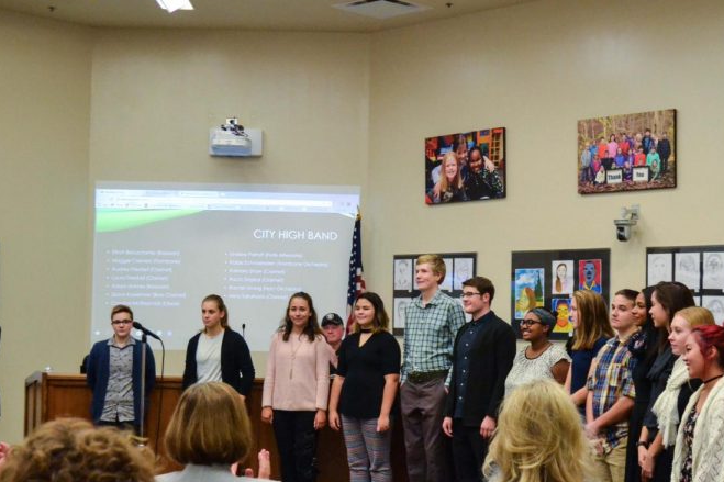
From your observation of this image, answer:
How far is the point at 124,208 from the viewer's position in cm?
996

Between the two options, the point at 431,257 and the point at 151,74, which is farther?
the point at 151,74

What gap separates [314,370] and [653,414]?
9.62ft

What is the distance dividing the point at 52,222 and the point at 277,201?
2047mm

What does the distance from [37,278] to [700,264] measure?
5.70 m

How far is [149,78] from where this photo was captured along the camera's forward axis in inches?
400

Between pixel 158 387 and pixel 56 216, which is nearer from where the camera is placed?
pixel 158 387

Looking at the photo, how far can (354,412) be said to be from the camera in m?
7.06

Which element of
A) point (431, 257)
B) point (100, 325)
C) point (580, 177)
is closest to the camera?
point (431, 257)

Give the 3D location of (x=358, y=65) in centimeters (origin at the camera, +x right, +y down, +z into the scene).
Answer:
(-3, -161, 998)

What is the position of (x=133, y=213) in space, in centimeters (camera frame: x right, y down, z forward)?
(-208, -25, 994)

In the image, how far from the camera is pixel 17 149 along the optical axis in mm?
9741

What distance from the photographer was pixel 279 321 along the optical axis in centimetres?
969

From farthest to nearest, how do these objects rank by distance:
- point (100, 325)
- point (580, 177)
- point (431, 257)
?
point (100, 325) → point (580, 177) → point (431, 257)

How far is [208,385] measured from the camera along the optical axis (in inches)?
122

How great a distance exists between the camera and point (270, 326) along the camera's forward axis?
382 inches

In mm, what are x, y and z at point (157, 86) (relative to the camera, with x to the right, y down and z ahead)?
(-1895, -1436, 10137)

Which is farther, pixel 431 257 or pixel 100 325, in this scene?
pixel 100 325

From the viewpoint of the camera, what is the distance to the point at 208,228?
388 inches

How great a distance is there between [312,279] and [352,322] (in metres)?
1.39

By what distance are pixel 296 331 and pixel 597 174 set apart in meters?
2.63

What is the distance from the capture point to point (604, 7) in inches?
331

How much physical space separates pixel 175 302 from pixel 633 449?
5444 millimetres
